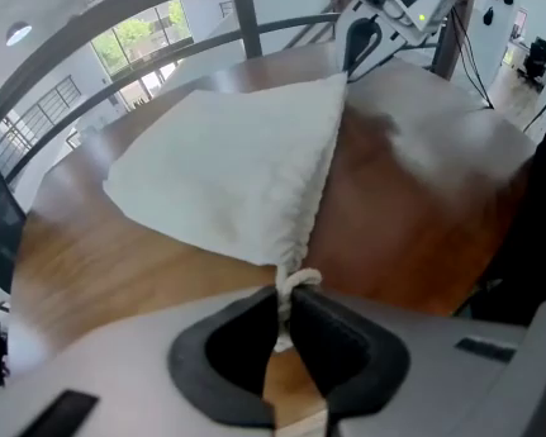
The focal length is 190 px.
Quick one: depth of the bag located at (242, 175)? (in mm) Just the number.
194
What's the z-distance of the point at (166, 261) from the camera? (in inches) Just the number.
6.7
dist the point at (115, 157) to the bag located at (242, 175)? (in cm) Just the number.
26.6
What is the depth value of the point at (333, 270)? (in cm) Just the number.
14.6
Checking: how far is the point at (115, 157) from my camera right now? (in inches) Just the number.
10.7
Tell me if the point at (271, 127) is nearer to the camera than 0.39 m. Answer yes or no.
yes
